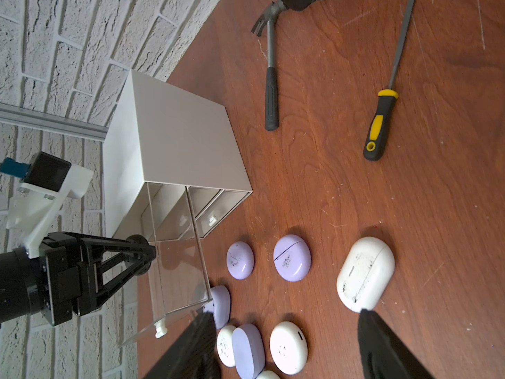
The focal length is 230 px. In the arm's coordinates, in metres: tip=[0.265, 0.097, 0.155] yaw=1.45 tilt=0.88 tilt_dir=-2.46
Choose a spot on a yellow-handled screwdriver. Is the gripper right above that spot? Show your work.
Yellow-handled screwdriver: at (388, 96)
Where the gripper would land: (394, 271)
Gap right in the image ≈ 0.001 m
Gap up in the image ≈ 0.145 m
Image right, in the arm's axes = (cos(yaw), sin(yaw)) = (cos(1.45), sin(1.45)) = (0.121, 0.993)
Image up, in the arm's axes = (-sin(yaw), cos(yaw)) = (-0.993, 0.121)
Move = gap right × image right + gap up × image up = 0.001 × (0.121, 0.993) + 0.145 × (-0.993, 0.121) = (-0.144, 0.019) m
New position = tip + move = (0.265, 0.097) + (-0.144, 0.019) = (0.121, 0.116) m
Length of the move = √((-0.144)² + 0.019²) = 0.145 m
Lined up (within 0.02 m)? 0.145 ≥ 0.02, so no
